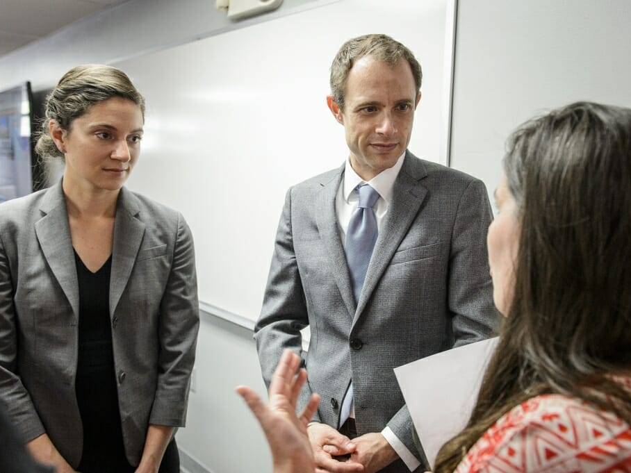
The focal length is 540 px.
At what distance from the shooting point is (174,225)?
4.89 ft

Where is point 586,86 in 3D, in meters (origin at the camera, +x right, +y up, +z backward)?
(0.66, 0.37, -1.33)

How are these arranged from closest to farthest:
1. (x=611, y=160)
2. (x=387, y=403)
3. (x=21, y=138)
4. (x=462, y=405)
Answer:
(x=611, y=160), (x=462, y=405), (x=387, y=403), (x=21, y=138)

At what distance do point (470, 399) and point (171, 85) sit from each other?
2377 mm

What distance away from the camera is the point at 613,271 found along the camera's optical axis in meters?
0.61

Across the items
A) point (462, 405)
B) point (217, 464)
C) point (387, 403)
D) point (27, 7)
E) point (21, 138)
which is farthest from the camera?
point (21, 138)

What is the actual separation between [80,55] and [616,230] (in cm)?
379

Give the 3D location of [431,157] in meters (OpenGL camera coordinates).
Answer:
(0.36, 0.25, -1.68)

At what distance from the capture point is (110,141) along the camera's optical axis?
136cm

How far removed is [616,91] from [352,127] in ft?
2.06

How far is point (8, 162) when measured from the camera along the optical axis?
14.9ft

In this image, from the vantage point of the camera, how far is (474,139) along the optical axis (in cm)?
156

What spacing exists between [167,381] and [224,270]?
118 cm

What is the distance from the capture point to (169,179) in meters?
2.94

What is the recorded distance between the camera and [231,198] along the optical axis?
250 cm

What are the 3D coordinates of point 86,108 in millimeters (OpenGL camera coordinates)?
(-570, 320, -1333)

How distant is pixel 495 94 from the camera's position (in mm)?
1503

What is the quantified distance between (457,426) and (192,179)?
208 cm

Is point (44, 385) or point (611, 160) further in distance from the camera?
point (44, 385)

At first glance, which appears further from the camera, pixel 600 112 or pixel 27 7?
pixel 27 7

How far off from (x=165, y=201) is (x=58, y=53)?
179 centimetres

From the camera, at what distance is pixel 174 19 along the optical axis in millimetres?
2749

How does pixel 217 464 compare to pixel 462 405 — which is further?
pixel 217 464
